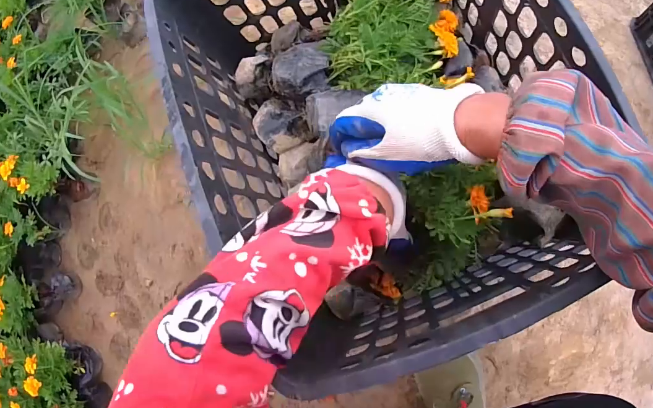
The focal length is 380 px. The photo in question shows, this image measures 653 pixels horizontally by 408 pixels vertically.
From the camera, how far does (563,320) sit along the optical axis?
468mm

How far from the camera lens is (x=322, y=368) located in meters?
0.290

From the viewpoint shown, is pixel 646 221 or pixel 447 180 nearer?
pixel 646 221

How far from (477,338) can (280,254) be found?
0.493ft

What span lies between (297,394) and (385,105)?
0.755 feet

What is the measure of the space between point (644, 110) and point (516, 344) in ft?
1.444

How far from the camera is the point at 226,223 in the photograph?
1.022 feet

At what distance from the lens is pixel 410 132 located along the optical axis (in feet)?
0.845

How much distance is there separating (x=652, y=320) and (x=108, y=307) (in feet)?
2.634

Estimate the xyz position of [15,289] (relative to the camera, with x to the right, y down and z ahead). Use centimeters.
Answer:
(-58.8, 14.6, 52.2)

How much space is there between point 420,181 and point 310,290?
17.0 centimetres

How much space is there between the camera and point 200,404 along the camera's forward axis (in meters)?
0.178

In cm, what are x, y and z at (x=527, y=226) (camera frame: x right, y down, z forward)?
(24.5, 2.4, 41.6)

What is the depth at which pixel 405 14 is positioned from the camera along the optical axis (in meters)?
0.419

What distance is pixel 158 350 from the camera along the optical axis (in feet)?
0.614

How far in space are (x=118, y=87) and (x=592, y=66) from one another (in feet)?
2.327

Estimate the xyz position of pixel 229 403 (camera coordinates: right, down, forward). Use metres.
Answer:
(-0.057, 0.112, 0.189)

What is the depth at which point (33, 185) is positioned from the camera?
0.497 metres

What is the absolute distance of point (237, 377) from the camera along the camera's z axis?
0.197 metres
